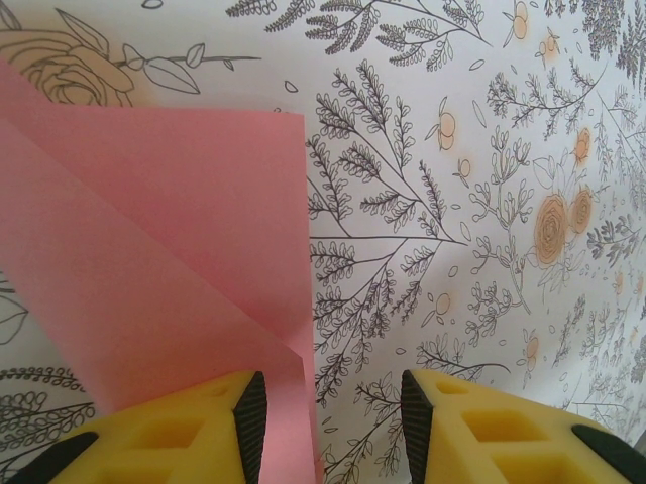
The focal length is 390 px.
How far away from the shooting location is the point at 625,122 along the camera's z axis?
0.860 feet

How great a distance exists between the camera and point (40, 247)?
0.072m

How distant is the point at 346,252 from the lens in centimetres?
12.3

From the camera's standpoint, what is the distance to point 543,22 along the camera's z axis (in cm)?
18.0

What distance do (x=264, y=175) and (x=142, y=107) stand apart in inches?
1.24

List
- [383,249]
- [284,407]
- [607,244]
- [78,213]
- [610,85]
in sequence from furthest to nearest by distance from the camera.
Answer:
[607,244] → [610,85] → [383,249] → [284,407] → [78,213]

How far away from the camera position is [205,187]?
0.298ft

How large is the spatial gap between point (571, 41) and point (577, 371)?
0.680 feet

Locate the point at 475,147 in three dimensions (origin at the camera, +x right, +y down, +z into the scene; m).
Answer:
(0.061, -0.039, 0.159)

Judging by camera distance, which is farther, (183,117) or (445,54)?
(445,54)

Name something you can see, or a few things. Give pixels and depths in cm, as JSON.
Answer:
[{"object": "part-folded pink sheet", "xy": [152, 232], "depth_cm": 8.4}, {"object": "bench", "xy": [454, 253], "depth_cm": 15.9}]

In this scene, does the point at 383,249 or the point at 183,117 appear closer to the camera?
the point at 183,117

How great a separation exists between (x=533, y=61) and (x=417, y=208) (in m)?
0.102

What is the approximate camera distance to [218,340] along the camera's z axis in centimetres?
9.6

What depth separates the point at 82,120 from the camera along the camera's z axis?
0.245 feet

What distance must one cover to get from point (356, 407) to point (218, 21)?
12.2cm

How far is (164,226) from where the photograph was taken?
0.085m

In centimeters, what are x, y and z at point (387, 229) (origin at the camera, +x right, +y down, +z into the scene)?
(2.0, -0.4, 13.3)
